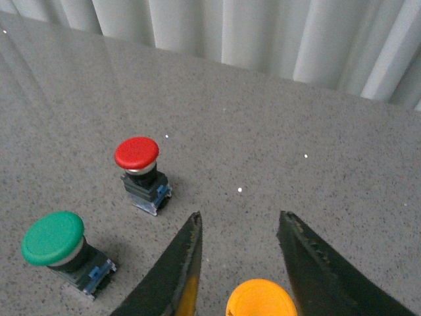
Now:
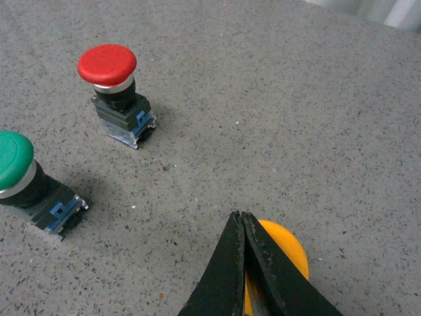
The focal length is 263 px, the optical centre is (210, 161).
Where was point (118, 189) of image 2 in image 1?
[141, 252]
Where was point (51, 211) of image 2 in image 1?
[90, 275]
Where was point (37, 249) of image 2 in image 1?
[72, 309]
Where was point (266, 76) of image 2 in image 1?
[263, 146]
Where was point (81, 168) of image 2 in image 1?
[109, 234]
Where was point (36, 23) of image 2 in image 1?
[72, 109]
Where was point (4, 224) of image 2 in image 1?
[45, 287]
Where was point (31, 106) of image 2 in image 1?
[67, 181]
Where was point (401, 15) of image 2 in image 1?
[373, 90]
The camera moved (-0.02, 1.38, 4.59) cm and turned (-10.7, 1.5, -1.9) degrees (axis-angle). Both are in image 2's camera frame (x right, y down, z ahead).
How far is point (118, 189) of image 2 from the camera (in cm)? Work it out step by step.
Match in image 1: (141, 252)
Lens distortion: small
With the camera's turn undone = (141, 252) rotated by (10.7, -1.5, 1.9) degrees = (135, 198)
Disparity in x = 135 - 118 = 17 px
Pixels from centre = 135 - 210 = -75 px
Depth = (focal length · move right - pixels from centre · move ahead) / disparity = (263 · (-0.02) - (-75) · 4.59) / 17 = (-5.26 - (-344.25)) / 17 = 338.99 / 17 = 19.9 cm
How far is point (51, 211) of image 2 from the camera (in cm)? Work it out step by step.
Match in image 1: (90, 275)
Lens distortion: small
With the camera's turn undone = (90, 275) rotated by (10.7, -1.5, 1.9) degrees = (86, 218)
Disparity in x = 86 - 51 = 35 px
Pixels from centre = 86 - 210 = -124 px
Depth = (focal length · move right - pixels from centre · move ahead) / disparity = (263 · (-0.02) - (-124) · 4.59) / 35 = (-5.26 - (-569.16)) / 35 = 563.9 / 35 = 16.1 cm
